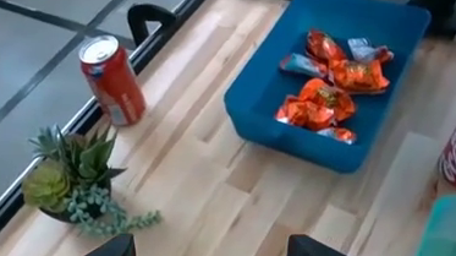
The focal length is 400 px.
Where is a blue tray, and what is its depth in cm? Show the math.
Location: (352, 16)
Opposite edges: (265, 41), (391, 100)
Span in pixels = sqrt((391 - 265)^2 + (100 - 41)^2) = 139 px
True span ≈ 19.2 cm
Depth = focal length * true span / span in pixels = 400 * 19.2 / 139 = 55.3 cm
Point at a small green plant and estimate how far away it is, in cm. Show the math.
Location: (67, 184)
Opposite edges: (91, 135), (91, 233)
Span in pixels = 233 - 135 = 98 px
True span ≈ 12.0 cm
Depth = focal length * true span / span in pixels = 400 * 12.0 / 98 = 49.0 cm
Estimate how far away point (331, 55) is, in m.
0.57
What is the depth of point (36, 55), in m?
2.21
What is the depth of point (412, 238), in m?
0.43
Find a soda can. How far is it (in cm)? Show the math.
Location: (108, 71)
Opposite edges: (93, 40), (134, 123)
Span in pixels = sqrt((134 - 93)^2 + (123 - 40)^2) = 93 px
True span ≈ 13.0 cm
Depth = focal length * true span / span in pixels = 400 * 13.0 / 93 = 55.9 cm
